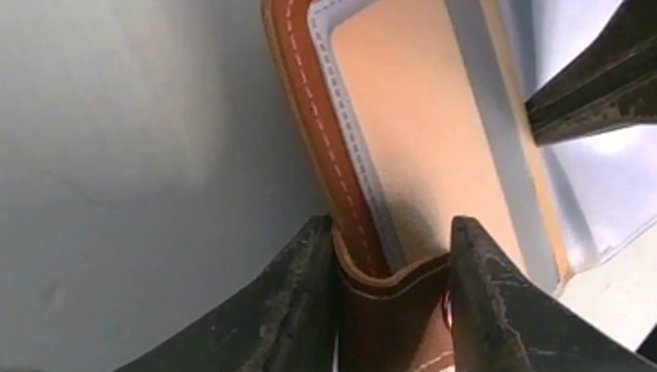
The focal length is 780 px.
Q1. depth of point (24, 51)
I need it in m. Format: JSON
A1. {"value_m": 0.117}

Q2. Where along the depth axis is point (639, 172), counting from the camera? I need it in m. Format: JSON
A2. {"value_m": 0.213}

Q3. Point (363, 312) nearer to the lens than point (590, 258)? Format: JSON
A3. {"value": true}

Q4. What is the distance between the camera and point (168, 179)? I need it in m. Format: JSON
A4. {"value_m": 0.133}

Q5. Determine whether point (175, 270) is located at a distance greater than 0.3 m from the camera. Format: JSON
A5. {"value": false}

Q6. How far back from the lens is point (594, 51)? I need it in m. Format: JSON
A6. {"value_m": 0.151}

